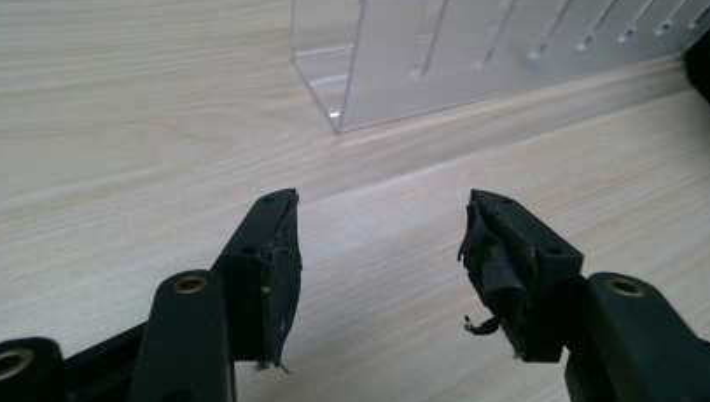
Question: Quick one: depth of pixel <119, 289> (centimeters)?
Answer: 13.5

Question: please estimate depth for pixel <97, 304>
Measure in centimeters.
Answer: 13.1

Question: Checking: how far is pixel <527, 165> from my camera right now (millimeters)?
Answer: 207

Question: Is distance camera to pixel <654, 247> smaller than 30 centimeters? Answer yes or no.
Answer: Yes

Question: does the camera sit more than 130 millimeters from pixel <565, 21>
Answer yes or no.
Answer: Yes

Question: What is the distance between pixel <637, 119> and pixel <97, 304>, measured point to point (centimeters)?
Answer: 30.9

